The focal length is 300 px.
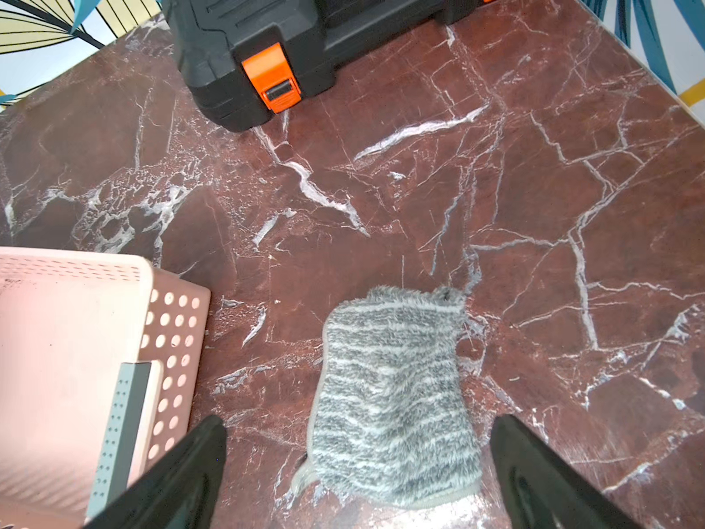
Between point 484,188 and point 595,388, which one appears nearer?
point 595,388

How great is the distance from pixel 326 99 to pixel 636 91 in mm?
278

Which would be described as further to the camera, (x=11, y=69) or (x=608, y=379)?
(x=11, y=69)

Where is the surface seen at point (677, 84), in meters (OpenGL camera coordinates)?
(0.316, 0.163, -0.281)

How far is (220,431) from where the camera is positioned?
0.095m

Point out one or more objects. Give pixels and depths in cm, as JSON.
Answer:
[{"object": "cloth", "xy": [391, 393], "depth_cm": 18.8}]

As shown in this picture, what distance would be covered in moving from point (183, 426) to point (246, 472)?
0.209 feet

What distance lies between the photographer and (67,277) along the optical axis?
0.302 metres

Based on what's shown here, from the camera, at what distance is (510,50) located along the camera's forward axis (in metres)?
0.279

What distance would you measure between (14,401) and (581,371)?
1.660ft

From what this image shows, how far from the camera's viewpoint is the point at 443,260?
250 millimetres

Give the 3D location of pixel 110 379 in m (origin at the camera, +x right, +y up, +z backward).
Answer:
(-0.225, -0.099, -0.282)

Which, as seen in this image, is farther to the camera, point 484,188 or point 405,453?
point 484,188

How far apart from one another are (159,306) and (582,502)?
24.0cm

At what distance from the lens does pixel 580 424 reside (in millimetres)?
206

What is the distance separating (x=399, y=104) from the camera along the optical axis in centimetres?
29.0

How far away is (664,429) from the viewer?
0.645ft

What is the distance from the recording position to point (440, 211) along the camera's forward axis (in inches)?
10.18
